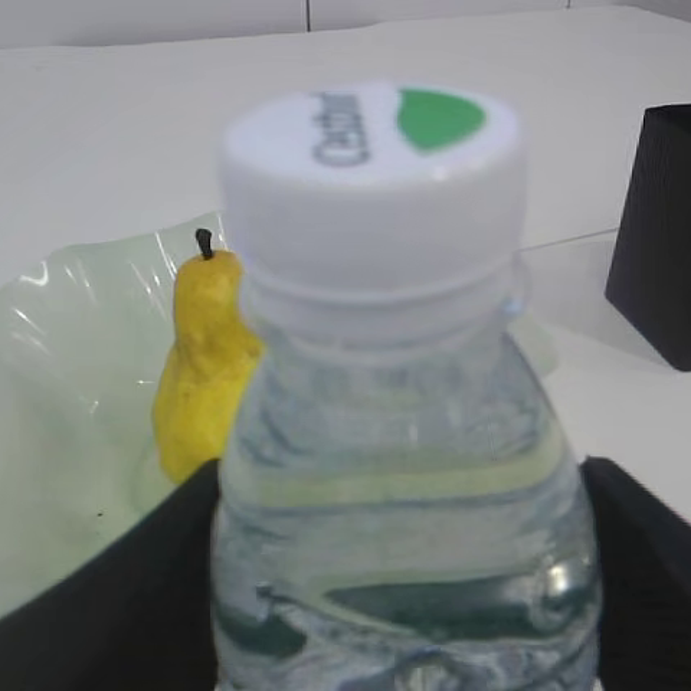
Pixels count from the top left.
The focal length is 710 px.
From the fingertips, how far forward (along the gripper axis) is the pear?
The axial distance from the jaws to the pear is 4.1 inches.

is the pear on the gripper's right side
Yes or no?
No

